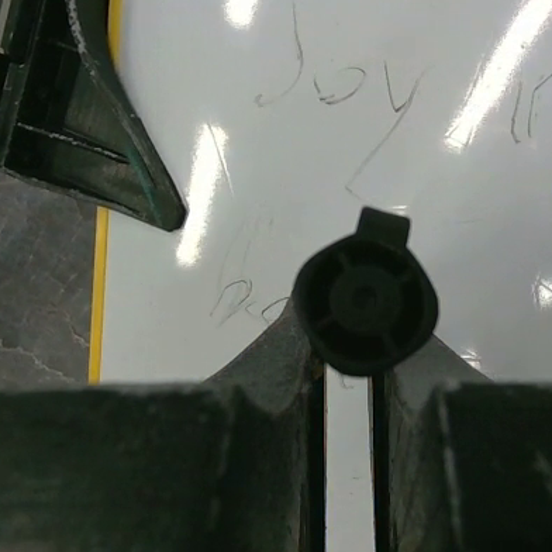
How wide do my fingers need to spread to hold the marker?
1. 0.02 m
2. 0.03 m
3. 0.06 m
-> 1.
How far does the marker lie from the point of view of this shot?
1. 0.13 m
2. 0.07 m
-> 2.
